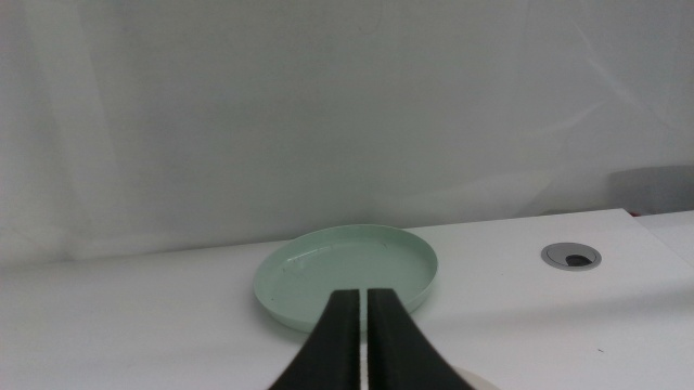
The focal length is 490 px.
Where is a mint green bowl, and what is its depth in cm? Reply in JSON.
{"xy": [355, 256], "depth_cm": 54.7}
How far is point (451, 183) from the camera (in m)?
0.61
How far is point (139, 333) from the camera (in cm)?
46.0
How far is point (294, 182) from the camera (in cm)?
59.6
